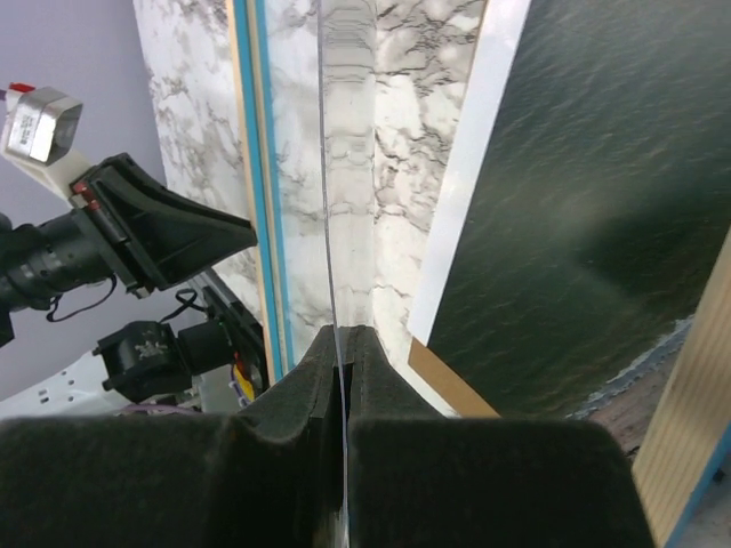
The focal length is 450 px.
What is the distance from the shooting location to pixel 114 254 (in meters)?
0.332

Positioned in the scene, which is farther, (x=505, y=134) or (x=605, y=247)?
(x=505, y=134)

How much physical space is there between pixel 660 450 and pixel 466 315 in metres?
0.092

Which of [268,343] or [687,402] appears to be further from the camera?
[268,343]

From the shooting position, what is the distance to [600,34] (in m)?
0.134

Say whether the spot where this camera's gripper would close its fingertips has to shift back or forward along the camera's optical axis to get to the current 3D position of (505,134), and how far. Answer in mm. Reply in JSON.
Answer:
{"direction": "forward", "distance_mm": 21}

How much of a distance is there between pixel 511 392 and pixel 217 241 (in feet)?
0.863

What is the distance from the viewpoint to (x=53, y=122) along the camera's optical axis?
0.942 ft

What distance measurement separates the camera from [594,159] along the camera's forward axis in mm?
145

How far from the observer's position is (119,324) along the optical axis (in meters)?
0.795

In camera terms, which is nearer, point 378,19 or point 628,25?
point 628,25

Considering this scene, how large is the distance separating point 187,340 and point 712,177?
0.542m

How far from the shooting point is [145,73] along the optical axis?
62.5cm

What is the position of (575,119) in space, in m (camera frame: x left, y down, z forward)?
(-0.068, -0.052, 0.147)

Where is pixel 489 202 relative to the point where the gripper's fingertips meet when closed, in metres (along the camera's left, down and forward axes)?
(-0.056, -0.050, 0.035)

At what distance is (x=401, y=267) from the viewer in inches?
10.07

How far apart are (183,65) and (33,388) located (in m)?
0.387

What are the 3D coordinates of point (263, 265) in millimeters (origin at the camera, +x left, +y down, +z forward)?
(92, -10, 393)

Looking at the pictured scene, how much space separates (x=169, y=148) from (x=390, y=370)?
62.5cm

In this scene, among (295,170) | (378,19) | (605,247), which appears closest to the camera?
(605,247)

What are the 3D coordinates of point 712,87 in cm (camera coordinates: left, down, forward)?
(-9.0, -4.9, 11.6)

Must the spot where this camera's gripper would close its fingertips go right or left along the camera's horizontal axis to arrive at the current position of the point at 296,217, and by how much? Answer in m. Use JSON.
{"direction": "left", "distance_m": 0.050}

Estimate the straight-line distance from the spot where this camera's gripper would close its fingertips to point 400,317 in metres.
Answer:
0.125

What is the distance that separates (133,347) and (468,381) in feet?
1.401

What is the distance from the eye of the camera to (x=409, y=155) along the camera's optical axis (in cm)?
22.5

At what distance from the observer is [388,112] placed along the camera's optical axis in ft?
0.747

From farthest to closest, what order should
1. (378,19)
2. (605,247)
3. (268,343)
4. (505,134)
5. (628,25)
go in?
1. (268,343)
2. (378,19)
3. (505,134)
4. (605,247)
5. (628,25)
